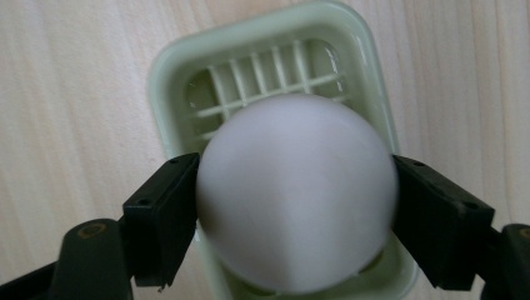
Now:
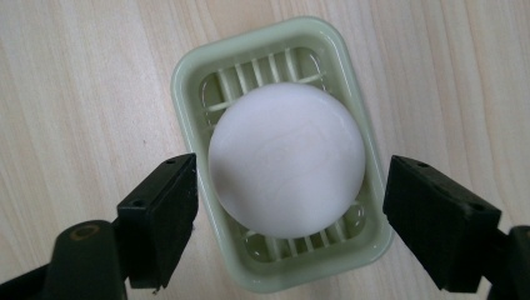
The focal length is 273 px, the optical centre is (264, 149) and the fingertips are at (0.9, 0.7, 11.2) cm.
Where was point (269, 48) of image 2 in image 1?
[274, 40]
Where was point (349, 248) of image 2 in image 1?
[364, 284]
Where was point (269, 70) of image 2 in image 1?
[273, 67]
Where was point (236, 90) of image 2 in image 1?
[232, 92]
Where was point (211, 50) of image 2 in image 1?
[201, 42]
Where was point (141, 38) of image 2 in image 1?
[115, 17]
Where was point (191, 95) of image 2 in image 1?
[174, 98]
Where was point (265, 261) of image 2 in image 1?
[262, 295]
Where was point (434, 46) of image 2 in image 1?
[478, 36]
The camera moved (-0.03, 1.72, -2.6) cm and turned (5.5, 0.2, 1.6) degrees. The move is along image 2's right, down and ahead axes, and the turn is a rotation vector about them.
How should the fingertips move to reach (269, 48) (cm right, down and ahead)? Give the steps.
Match in image 1: (274, 40)
Lens distortion: small
Without the rotation = (274, 40) rotated by (-5.5, -0.2, -1.6) degrees = (270, 69)
Disparity in y = 69 - 48 = 21 px
Pixels from centre = 69 - 149 = -80 px
Depth = (focal length * move down - pixels from centre * move ahead) / disparity = (273 * 1.72 - (-80) * (-2.6)) / 21 = (469.56 - 208) / 21 = 261.56 / 21 = 12.5 cm
Right of the camera = (x - centre x) * depth / focal length = (269 - 264) * 12.5 / 273 = 0.2 cm
Down from the camera = (y - centre y) * depth / focal length = (48 - 149) * 12.5 / 273 = -4.6 cm
Offset = (right, down, depth) - fingertips = (0.2, -4.6, 12.5) - (0.9, 0.7, 11.2) = (-0.7, -5.3, 1.3) cm
Between the fingers? no
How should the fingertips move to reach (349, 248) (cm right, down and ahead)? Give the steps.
Match in image 1: (364, 284)
Lens distortion: small
Without the rotation = (364, 284) rotated by (-5.5, -0.2, -1.6) degrees = (373, 315)
Disparity in y = 315 - 248 = 67 px
Pixels from centre = 315 - 149 = 166 px
Depth = (focal length * move down - pixels from centre * move ahead) / disparity = (273 * 1.72 - 166 * (-2.6)) / 67 = (469.56 - (-431.6)) / 67 = 901.16 / 67 = 13.5 cm
Right of the camera = (x - centre x) * depth / focal length = (349 - 264) * 13.5 / 273 = 4.2 cm
Down from the camera = (y - centre y) * depth / focal length = (248 - 149) * 13.5 / 273 = 4.9 cm
Offset = (right, down, depth) - fingertips = (4.2, 4.9, 13.5) - (0.9, 0.7, 11.2) = (3.3, 4.2, 2.3) cm
Between the fingers? no
